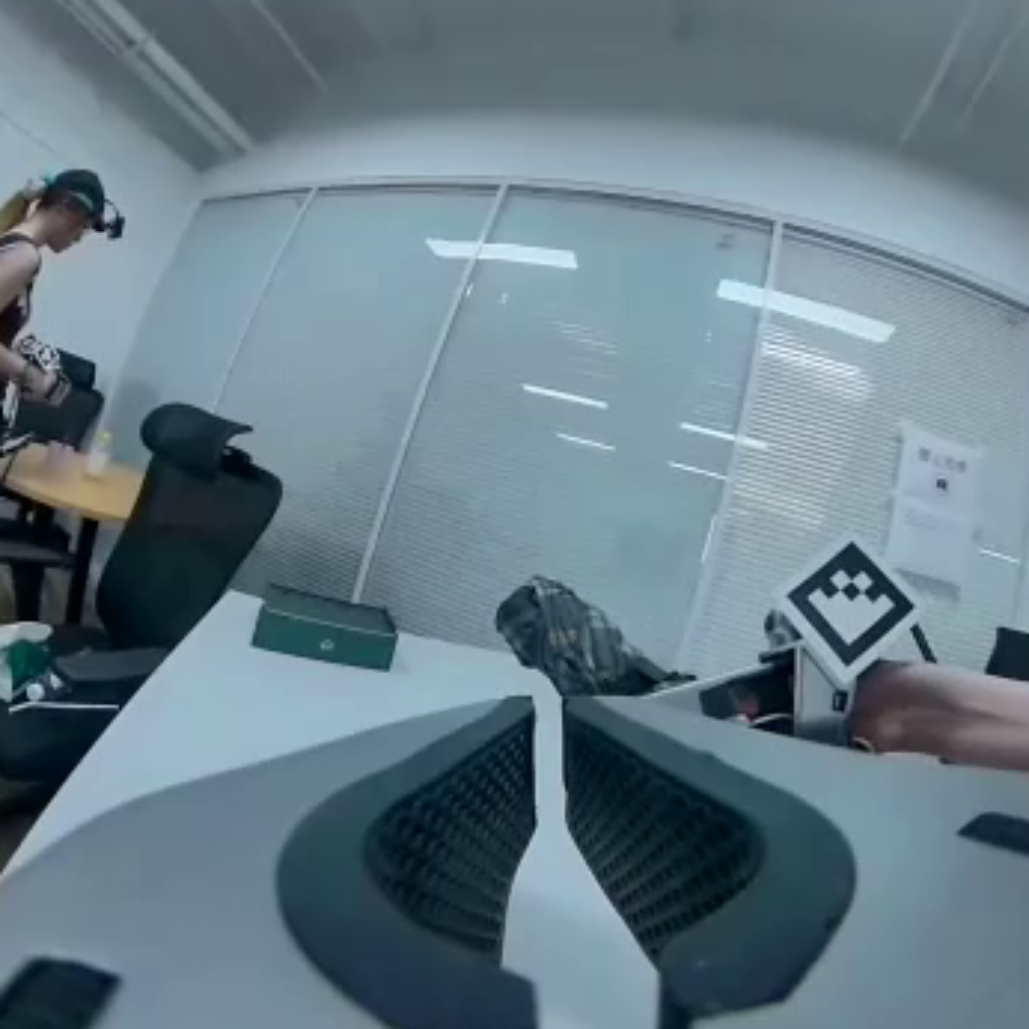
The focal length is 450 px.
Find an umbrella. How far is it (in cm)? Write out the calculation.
Position in the image: (572, 631)
Opposite edges: (557, 689), (610, 620)
Size in the image = sqrt((610 - 557)^2 + (689 - 620)^2) = 87 px
True size: about 5.9 cm
Depth = focal length * true size / size in the image = 450 * 5.9 / 87 = 30.5 cm
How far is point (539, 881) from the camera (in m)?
0.347
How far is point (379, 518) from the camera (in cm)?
149.4
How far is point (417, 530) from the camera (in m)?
1.465
